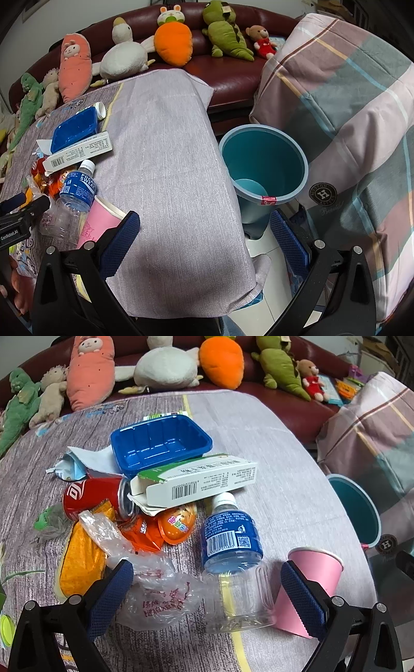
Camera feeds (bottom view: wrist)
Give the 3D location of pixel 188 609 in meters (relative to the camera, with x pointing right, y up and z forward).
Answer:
(-0.018, -0.102, 0.155)

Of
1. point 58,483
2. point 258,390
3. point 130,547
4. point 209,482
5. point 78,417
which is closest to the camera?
point 130,547

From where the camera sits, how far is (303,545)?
0.228m

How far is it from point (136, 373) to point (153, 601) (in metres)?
0.781

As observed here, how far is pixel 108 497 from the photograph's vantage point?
19.1 centimetres

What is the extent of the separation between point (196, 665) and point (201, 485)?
0.634 ft

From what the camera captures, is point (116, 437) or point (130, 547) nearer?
point (130, 547)

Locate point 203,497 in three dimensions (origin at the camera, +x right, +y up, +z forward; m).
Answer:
(-0.003, 0.008, 0.204)

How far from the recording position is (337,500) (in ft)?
0.947

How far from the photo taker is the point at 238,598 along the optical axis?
18.4 centimetres

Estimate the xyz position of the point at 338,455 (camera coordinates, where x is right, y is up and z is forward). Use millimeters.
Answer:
(447, 172, 493)

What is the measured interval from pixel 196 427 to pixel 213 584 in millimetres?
243

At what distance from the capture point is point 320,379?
0.938m

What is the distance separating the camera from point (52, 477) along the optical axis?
274 millimetres

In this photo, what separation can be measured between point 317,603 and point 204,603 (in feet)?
0.474

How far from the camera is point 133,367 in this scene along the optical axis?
2.252 ft

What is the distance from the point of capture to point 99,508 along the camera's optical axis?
0.540 feet

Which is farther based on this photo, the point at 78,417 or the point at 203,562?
the point at 78,417

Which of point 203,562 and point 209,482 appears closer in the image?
point 203,562

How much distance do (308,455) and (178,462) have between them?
296 millimetres

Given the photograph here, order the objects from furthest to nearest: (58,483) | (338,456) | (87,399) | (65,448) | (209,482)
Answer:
(87,399) > (338,456) > (65,448) > (58,483) > (209,482)

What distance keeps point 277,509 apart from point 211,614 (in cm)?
17.4

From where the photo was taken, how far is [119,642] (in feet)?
0.444
